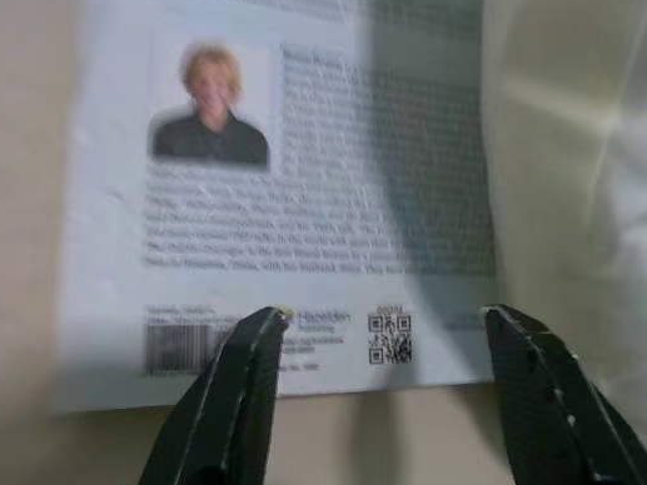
The image puts pixel (456, 249) at a depth of 155 mm.
From the lens, pixel (235, 451) is about 71 mm away.
From the viewpoint of this photo, pixel (89, 98) is 143 mm away.
